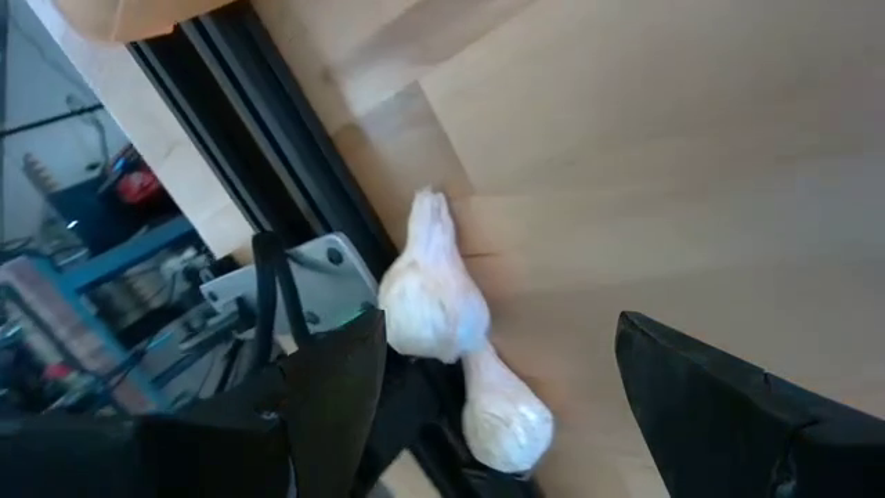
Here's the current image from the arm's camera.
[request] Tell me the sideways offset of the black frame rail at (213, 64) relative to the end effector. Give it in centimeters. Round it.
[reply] I'd say 11 cm left.
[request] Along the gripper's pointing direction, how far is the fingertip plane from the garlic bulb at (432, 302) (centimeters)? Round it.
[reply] About 7 cm along the axis.
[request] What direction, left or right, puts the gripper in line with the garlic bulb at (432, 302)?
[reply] Left, I think.
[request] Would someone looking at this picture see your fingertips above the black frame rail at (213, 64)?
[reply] No.
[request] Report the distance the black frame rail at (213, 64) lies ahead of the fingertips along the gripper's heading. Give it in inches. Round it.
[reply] That'd be 4 in.
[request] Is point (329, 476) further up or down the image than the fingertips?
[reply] Point (329, 476) is further down in the image.
